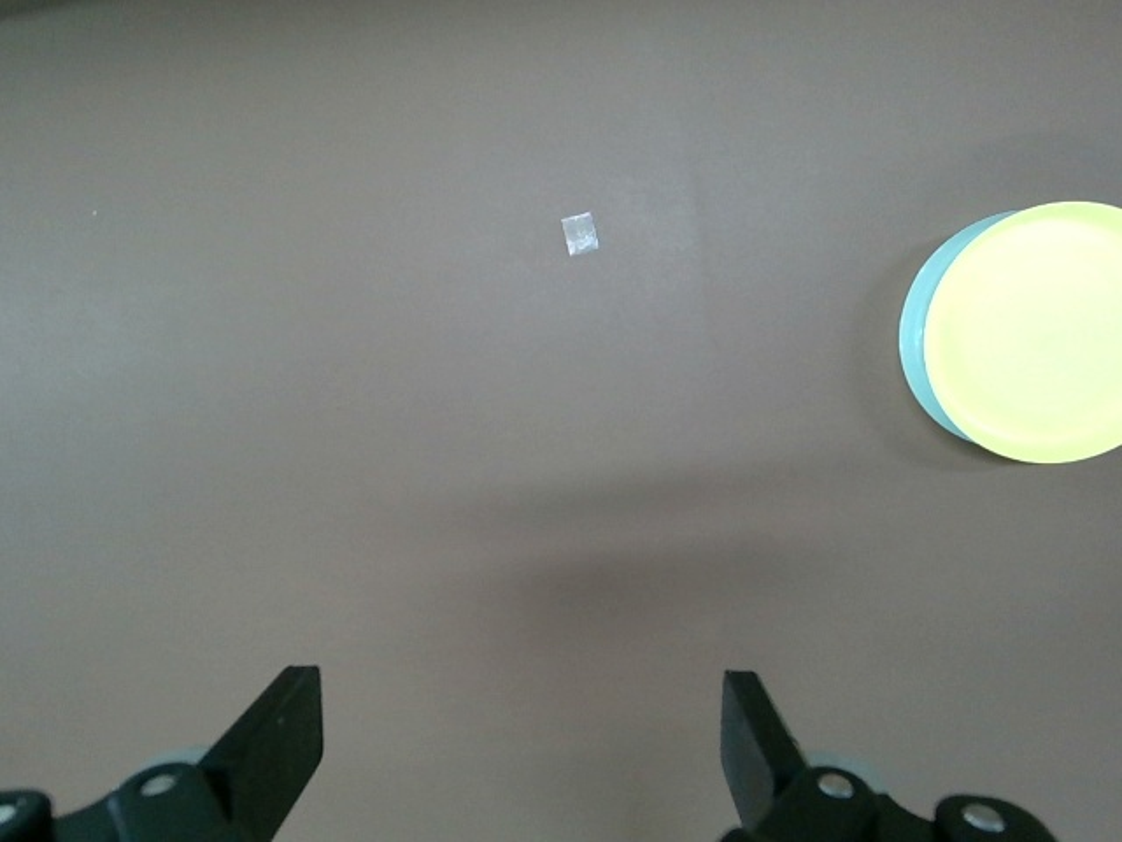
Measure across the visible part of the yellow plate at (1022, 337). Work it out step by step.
Actual size ~ 18.2 cm
Edge pixels: (1022, 211), (1022, 460)
Apparent size = 460 - 211 = 249 px
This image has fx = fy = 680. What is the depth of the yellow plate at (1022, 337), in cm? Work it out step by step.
Distance from the camera = focal length * actual size / apparent size = 680 * 18.2 / 249 = 49.7 cm
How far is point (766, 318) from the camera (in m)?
0.532
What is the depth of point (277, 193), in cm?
55.9
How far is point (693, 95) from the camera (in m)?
0.516
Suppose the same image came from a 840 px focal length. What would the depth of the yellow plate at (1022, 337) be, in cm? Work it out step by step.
Distance from the camera = focal length * actual size / apparent size = 840 * 18.2 / 249 = 61.4 cm
